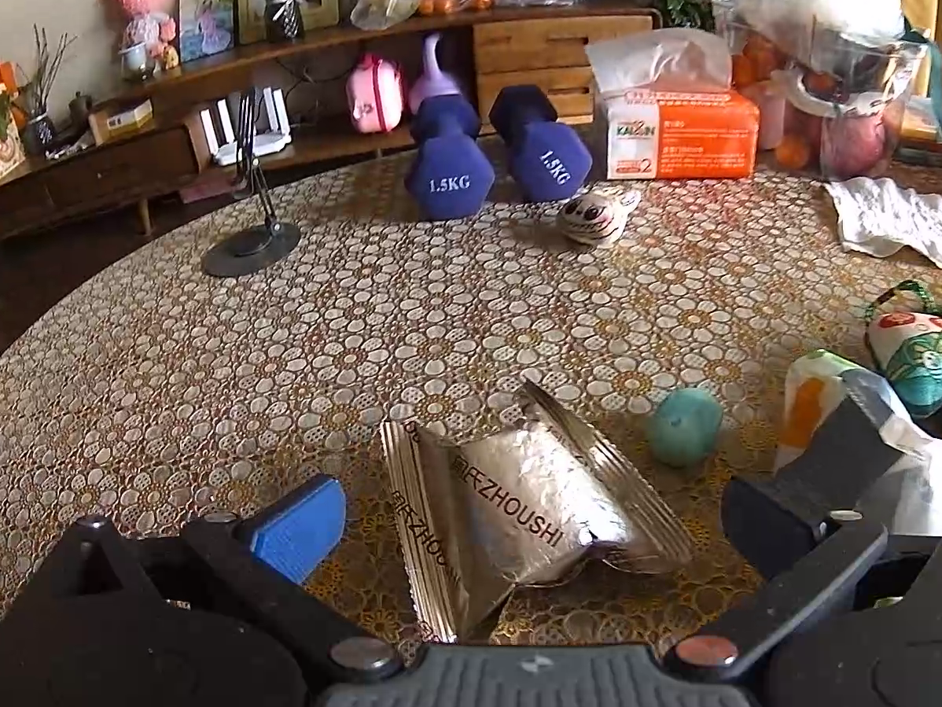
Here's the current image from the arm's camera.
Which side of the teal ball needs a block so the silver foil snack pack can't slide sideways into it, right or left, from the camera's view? left
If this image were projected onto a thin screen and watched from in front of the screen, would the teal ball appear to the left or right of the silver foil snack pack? right
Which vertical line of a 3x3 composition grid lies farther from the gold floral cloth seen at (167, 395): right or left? right
